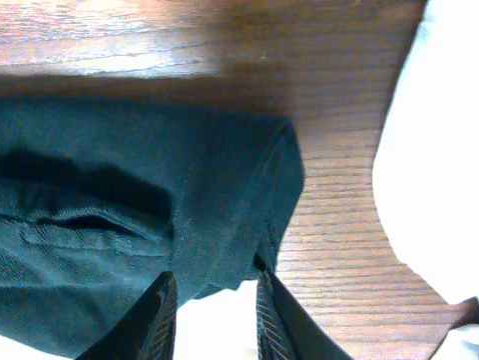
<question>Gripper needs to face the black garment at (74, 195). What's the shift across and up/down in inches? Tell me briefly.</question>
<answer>Slide 1.9 in left and 0.8 in up.</answer>
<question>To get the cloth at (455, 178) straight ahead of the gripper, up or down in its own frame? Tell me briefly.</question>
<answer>Move the gripper up.</answer>
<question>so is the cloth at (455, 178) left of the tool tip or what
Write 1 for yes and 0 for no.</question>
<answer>0</answer>
